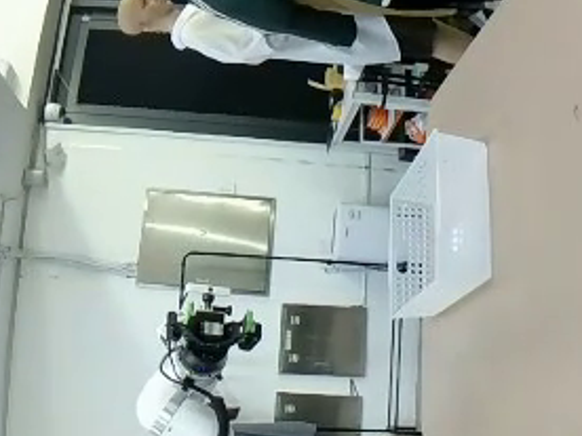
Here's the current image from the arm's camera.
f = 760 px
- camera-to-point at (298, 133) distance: 4.5 metres
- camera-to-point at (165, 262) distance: 4.2 metres
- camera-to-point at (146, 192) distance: 4.3 metres
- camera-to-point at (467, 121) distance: 1.1 metres
